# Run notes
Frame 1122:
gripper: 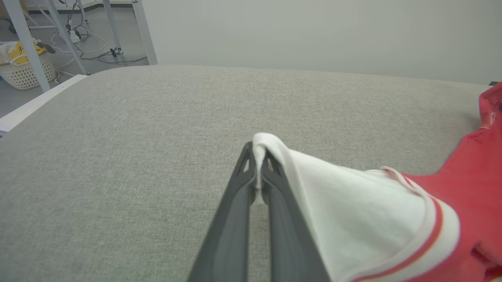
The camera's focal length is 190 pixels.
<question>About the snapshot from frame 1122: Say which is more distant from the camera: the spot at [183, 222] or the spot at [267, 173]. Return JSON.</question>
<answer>{"answer": "spot at [183, 222]"}</answer>
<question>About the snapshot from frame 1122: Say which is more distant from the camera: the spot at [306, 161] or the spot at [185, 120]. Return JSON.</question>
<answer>{"answer": "spot at [185, 120]"}</answer>
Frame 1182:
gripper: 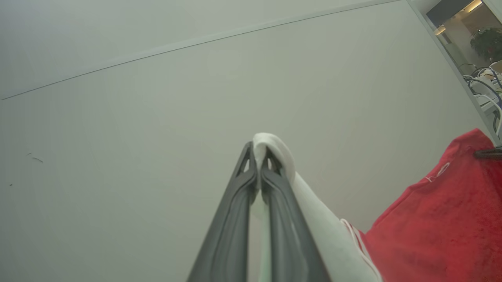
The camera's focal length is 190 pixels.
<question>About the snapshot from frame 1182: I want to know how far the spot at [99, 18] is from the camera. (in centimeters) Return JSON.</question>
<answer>{"answer_cm": 55.2}</answer>
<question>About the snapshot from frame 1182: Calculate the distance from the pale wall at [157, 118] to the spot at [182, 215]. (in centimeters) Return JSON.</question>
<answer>{"answer_cm": 24.8}</answer>
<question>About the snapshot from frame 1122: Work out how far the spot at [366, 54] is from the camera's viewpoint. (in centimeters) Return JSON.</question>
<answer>{"answer_cm": 56.6}</answer>
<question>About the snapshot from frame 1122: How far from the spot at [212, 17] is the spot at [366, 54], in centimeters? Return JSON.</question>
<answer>{"answer_cm": 46.1}</answer>
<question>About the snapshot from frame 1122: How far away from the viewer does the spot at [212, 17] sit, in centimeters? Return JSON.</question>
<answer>{"answer_cm": 52.4}</answer>
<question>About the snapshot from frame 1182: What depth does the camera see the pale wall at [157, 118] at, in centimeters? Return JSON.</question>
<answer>{"answer_cm": 48.2}</answer>
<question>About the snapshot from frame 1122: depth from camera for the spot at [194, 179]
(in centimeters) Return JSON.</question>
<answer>{"answer_cm": 17.3}</answer>
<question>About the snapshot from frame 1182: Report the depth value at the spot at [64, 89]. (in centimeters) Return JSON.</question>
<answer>{"answer_cm": 46.3}</answer>
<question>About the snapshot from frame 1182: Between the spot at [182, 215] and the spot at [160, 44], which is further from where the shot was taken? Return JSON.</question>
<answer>{"answer": "spot at [160, 44]"}</answer>
